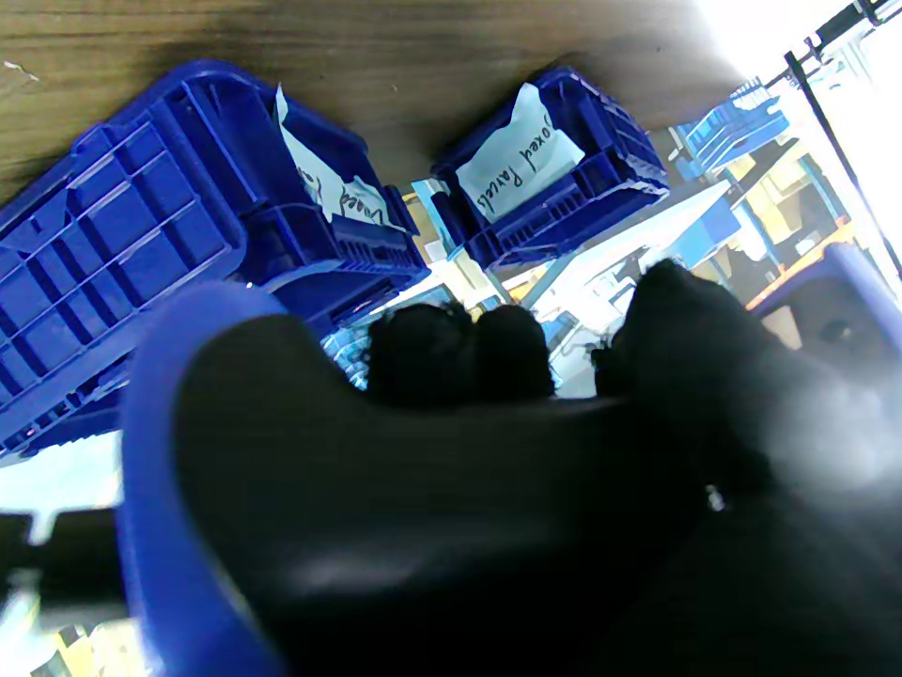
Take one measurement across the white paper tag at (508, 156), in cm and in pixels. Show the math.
Physical span ≈ 12.2 cm
Opposite edges: (464, 189), (552, 124)
Apparent span = √((552 - 464)² + (189 - 124)²) = 109 px
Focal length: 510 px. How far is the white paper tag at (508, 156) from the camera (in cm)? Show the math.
Distance from the camera = focal length · physical span / apparent span = 510 · 12.2 / 109 = 57.1 cm
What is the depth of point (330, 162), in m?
0.394
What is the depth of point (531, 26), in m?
0.450
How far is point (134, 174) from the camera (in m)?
0.259
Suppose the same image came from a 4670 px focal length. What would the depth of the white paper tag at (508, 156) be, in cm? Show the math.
Distance from the camera = focal length · physical span / apparent span = 4670 · 12.2 / 109 = 522.7 cm
